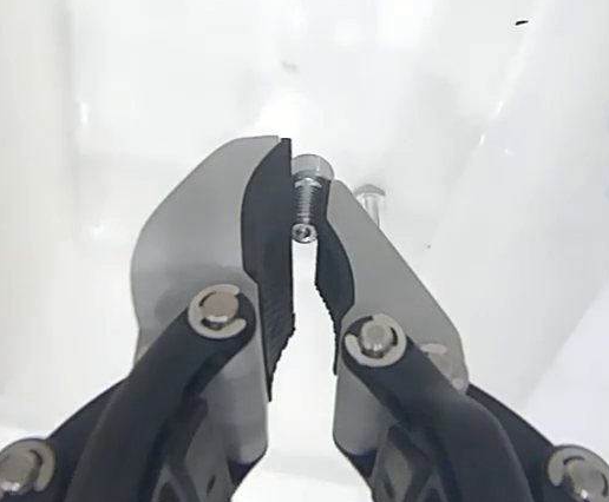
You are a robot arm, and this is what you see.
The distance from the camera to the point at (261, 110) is 23 cm.
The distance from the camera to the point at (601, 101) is 19 cm.
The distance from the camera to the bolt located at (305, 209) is 13 cm.
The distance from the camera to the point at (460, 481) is 7 cm.
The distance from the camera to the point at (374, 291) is 10 cm.
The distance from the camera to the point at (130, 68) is 22 cm.
